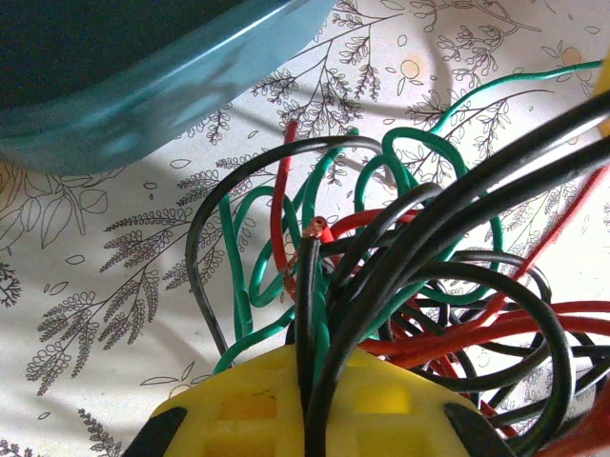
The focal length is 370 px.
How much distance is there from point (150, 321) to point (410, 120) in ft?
0.427

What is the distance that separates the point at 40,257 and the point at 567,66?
0.246 metres

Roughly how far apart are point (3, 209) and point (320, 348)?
117 mm

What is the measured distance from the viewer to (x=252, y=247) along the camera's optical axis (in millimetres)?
137

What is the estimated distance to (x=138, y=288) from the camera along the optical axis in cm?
12.6

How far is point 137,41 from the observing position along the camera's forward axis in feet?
0.438

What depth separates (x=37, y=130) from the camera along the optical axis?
6.4 cm

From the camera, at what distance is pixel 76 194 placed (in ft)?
0.411

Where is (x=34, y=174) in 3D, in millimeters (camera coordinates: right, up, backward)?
(-91, 18, -123)

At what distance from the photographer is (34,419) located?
0.114 metres

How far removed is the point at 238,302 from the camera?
0.125 metres

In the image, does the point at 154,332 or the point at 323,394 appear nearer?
the point at 323,394

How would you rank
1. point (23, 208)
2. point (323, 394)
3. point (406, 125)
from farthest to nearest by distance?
point (406, 125)
point (23, 208)
point (323, 394)

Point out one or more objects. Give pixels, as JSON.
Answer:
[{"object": "cables", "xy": [381, 258]}]

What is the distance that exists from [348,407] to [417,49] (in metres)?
0.157

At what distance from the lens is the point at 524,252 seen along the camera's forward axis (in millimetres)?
165

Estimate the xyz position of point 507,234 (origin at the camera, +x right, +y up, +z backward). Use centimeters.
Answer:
(8.8, -0.2, -16.4)

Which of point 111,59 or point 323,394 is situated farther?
point 111,59
